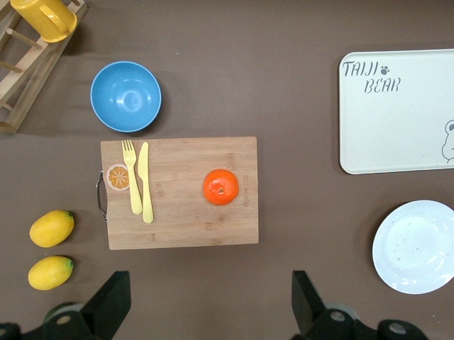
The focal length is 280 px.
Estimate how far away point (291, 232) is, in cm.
63.1
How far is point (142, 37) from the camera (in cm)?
56.6
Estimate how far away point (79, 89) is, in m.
0.570
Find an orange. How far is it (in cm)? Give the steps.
Position in the image: (221, 187)
Edge pixels: (220, 168), (220, 205)
Size in pixels = 205 - 168 = 37 px
Real size ≈ 7.2 cm
Distance from the camera = focal length * real size / size in pixels = 280 * 7.2 / 37 = 54.5 cm
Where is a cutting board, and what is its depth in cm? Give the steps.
Position in the image: (188, 221)
Edge pixels: (107, 195), (257, 190)
Size in pixels = sqrt((257 - 107)^2 + (195 - 190)^2) = 150 px
Real size ≈ 32.2 cm
Distance from the camera = focal length * real size / size in pixels = 280 * 32.2 / 150 = 60.1 cm
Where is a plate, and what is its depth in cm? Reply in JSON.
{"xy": [413, 241], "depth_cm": 64.8}
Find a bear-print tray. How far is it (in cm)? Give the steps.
Position in the image: (396, 95)
Edge pixels: (395, 51), (398, 171)
Size in pixels = sqrt((398 - 395)^2 + (171 - 51)^2) = 120 px
Real size ≈ 26.5 cm
Distance from the camera = focal length * real size / size in pixels = 280 * 26.5 / 120 = 61.8 cm
